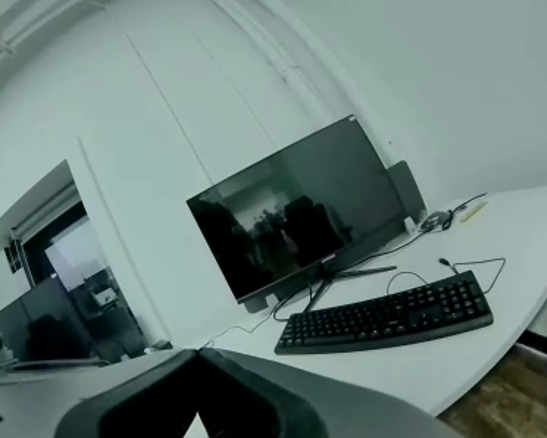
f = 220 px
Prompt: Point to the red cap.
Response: I don't see a red cap.

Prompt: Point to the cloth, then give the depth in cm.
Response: No cloth in view, so I can't say.

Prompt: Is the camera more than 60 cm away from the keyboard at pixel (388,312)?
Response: no

